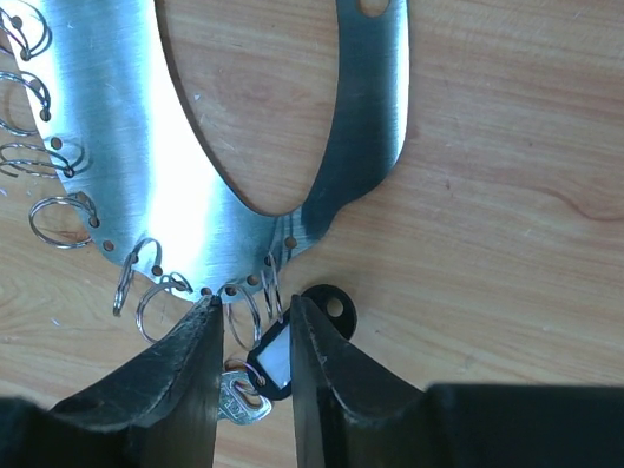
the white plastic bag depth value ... Not in this picture
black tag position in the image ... (277, 353)
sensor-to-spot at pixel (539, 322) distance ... 17 centimetres
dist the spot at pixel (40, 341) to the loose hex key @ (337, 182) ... Not in view
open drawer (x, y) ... Open drawer not found
